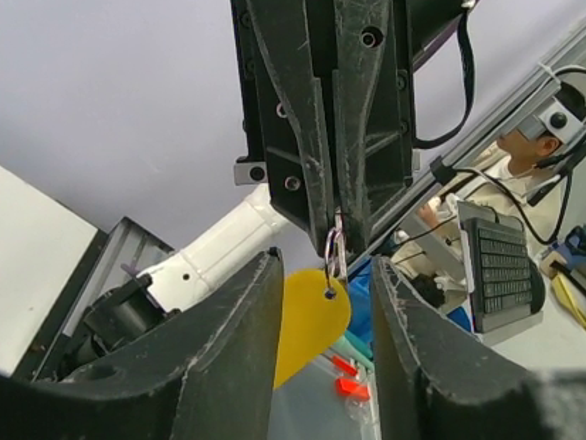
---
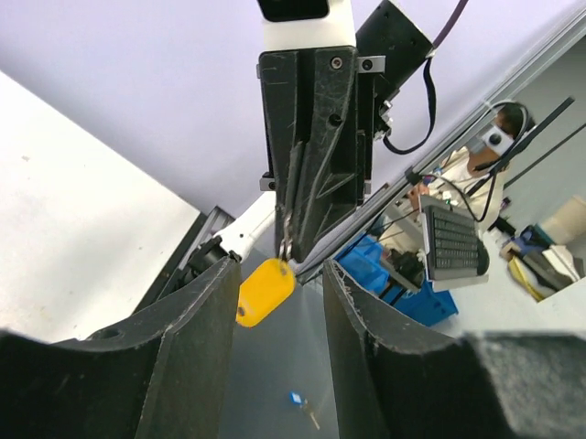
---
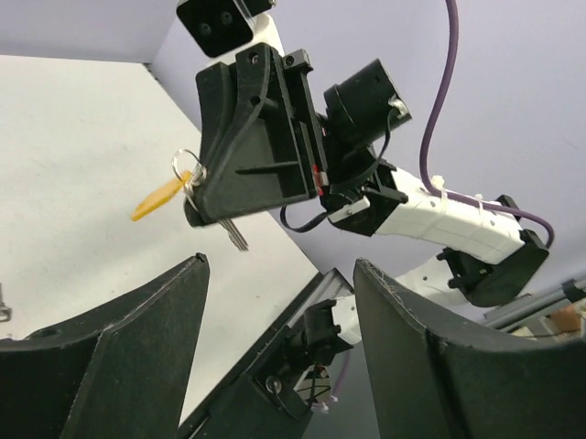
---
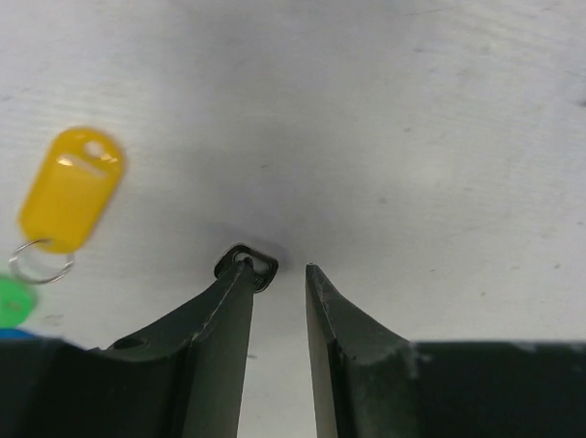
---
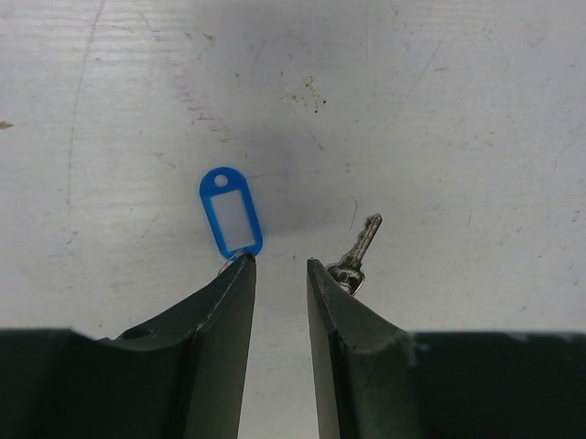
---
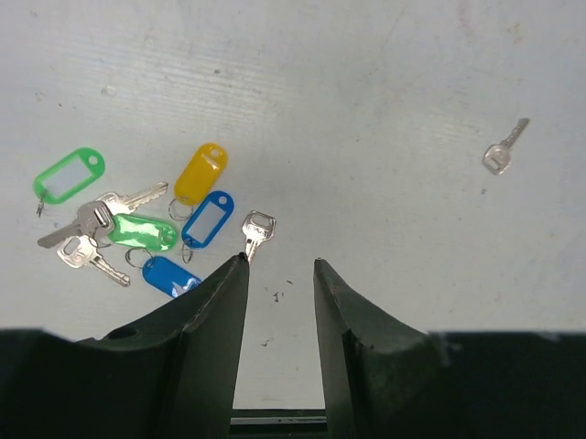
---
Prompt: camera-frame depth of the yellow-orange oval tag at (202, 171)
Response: 10.1 in

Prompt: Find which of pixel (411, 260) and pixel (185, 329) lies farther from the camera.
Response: Pixel (411, 260)

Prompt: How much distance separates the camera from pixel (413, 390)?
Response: 1.4 in

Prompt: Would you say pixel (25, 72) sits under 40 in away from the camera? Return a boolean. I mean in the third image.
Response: True

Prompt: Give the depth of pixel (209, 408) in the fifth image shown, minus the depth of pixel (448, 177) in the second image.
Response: -27.8 in

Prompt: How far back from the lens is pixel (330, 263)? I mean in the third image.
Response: 35.9 in

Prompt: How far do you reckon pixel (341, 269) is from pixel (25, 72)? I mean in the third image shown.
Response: 30.4 in

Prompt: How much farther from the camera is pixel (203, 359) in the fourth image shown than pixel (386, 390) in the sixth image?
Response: 0.9 in

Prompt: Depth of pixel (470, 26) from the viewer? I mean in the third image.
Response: 25.0 in

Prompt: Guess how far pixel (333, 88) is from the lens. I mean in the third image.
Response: 11.3 in

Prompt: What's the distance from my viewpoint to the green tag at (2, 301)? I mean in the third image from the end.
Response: 5.6 in

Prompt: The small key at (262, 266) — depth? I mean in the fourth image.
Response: 6.2 in

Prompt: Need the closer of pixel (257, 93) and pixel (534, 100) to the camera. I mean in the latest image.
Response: Pixel (257, 93)

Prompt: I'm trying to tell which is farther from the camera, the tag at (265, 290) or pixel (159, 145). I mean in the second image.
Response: Pixel (159, 145)

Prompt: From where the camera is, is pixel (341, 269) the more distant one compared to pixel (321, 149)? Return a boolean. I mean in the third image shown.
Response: True

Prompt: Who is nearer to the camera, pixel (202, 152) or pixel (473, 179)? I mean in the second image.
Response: Pixel (473, 179)

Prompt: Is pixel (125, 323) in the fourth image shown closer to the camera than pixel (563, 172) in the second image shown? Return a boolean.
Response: True

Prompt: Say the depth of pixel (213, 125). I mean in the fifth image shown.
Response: 6.0 in

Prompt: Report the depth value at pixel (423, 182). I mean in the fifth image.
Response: 7.2 in

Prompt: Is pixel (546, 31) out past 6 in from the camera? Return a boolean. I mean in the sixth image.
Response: True

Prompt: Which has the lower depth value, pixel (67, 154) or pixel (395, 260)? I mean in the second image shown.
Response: Pixel (67, 154)

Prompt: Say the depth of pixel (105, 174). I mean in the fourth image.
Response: 5.0 in

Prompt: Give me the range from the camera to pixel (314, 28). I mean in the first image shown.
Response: 8.0 in

